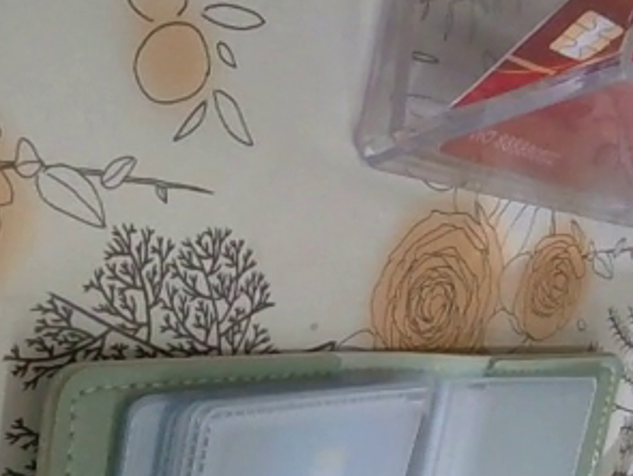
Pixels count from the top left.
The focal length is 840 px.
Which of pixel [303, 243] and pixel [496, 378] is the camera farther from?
pixel [496, 378]
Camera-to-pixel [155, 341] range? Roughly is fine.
13 centimetres
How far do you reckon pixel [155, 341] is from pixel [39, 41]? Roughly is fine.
5 centimetres
